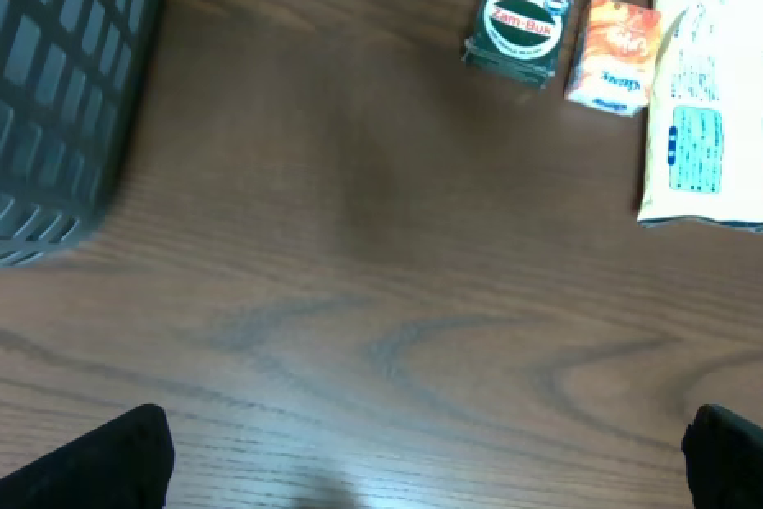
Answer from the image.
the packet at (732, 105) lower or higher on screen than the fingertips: Higher.
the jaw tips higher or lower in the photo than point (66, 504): Higher.
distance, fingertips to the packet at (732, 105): 0.365 m.
